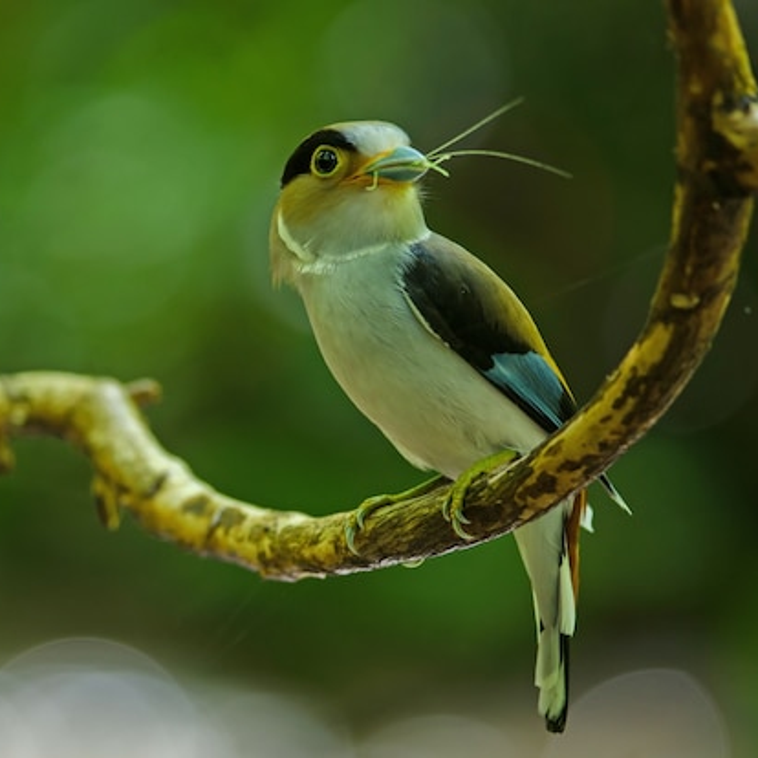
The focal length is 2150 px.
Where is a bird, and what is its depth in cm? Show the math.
Location: (429, 346)
Opposite edges: (314, 132), (566, 714)
Apparent size = sqrt((566 - 314)^2 + (714 - 132)^2) = 634 px
Physical size: about 15.7 cm
Depth = focal length * physical size / apparent size = 2150 * 15.7 / 634 = 53.2 cm
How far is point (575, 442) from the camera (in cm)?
47.8
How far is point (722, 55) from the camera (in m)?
0.428
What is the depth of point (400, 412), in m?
0.535
